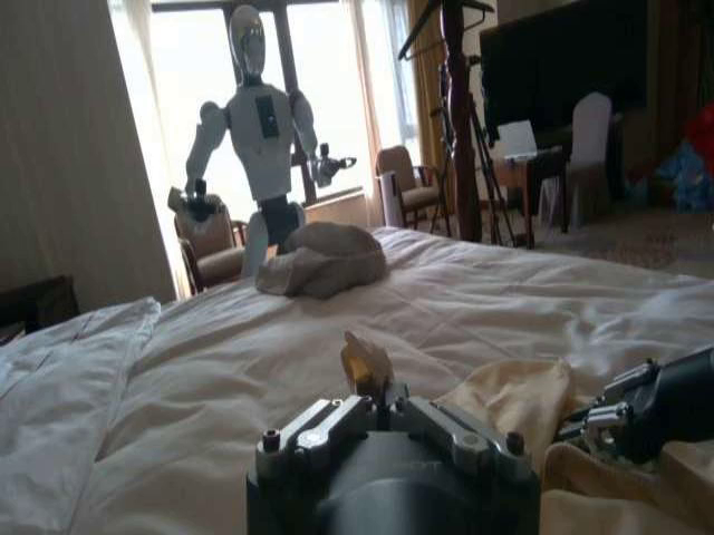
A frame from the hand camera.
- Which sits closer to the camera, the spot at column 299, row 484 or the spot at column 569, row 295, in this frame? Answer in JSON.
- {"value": "spot at column 299, row 484"}
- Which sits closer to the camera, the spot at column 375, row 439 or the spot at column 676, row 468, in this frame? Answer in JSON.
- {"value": "spot at column 375, row 439"}
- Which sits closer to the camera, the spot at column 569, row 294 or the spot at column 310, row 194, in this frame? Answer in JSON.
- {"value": "spot at column 569, row 294"}
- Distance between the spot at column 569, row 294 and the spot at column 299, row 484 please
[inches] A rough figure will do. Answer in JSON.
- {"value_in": 29}
